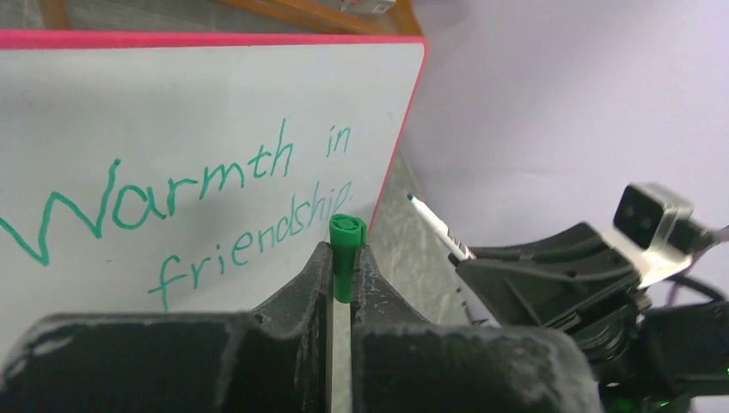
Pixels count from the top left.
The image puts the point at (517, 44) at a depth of 657mm.
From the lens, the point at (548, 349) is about 33mm away.
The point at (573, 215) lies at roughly 636mm from the camera.
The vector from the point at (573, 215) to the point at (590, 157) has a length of 100mm.
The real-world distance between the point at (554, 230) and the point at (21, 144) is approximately 704mm.
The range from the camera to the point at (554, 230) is 660mm.
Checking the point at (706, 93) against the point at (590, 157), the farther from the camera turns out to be the point at (590, 157).
